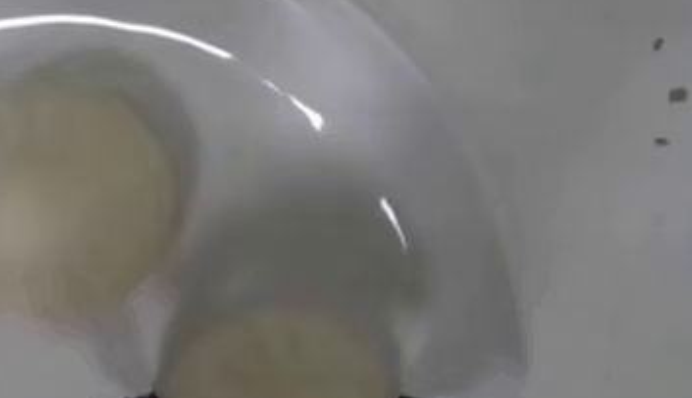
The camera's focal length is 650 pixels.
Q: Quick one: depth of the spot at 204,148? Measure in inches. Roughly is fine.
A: 9
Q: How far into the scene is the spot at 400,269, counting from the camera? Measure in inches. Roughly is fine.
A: 9
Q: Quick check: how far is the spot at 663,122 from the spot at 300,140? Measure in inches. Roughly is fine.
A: 6
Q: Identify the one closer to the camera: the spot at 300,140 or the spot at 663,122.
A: spot at 300,140
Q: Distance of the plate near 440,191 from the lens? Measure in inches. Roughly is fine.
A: 9
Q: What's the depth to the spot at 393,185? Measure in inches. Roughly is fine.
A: 10
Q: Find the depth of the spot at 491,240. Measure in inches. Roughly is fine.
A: 10
